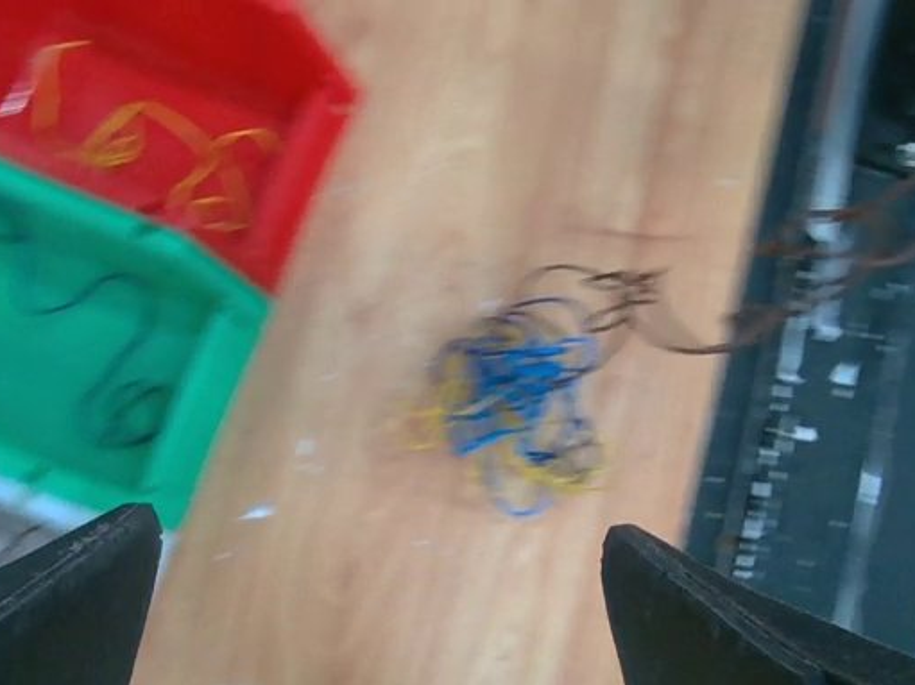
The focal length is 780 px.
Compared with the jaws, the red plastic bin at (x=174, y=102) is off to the left.
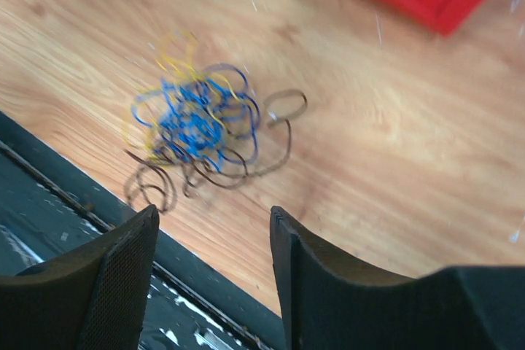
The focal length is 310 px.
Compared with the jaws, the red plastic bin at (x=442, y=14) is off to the right.
